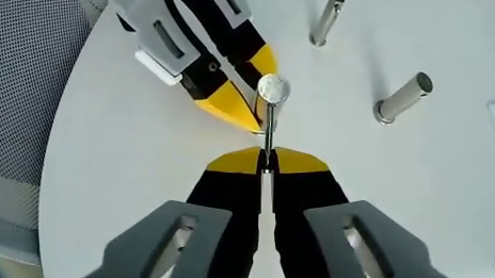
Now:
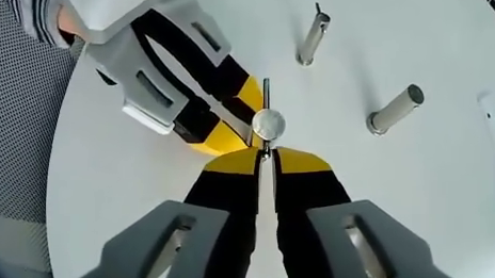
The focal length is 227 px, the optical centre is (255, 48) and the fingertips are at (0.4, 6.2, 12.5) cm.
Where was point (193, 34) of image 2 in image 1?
out of view
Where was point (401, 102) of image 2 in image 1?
[409, 91]
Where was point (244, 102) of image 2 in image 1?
[255, 67]
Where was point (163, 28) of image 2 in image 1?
out of view
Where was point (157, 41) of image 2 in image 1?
out of view
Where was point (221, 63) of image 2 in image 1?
[238, 26]
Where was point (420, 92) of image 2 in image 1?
[429, 81]
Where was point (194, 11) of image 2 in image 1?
out of view
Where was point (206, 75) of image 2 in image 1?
[222, 35]
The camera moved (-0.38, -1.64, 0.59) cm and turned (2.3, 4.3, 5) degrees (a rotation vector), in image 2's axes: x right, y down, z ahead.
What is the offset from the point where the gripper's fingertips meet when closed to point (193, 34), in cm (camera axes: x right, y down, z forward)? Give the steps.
In image 1: out of view, so can't triangulate
Estimated depth ≈ 14.7 cm
Right of the camera = (x - centre x) × depth / focal length = (193 - 255) × 14.7 / 227 = -4.0 cm
Down from the camera = (y - centre y) × depth / focal length = (34 - 48) × 14.7 / 227 = -0.9 cm
From the fingertips = (right, down, depth) - fingertips = (-4.0, -0.9, 14.7) - (0.4, 6.2, 12.5) = (-4.4, -7.1, 2.2) cm
If I closed now, would that point be between the fingertips? no
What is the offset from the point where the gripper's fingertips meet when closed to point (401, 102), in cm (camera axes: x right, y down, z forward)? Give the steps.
In image 1: (409, 91)
Lens distortion: too large to triangulate
Estimated depth ≈ 15.7 cm
Right of the camera ≈ 12.3 cm
Down from the camera ≈ 4.5 cm
From the fingertips = (right, down, depth) - fingertips = (12.3, 4.5, 15.7) - (0.4, 6.2, 12.5) = (11.9, -1.7, 3.2) cm
If I closed now, would that point be between the fingertips? no
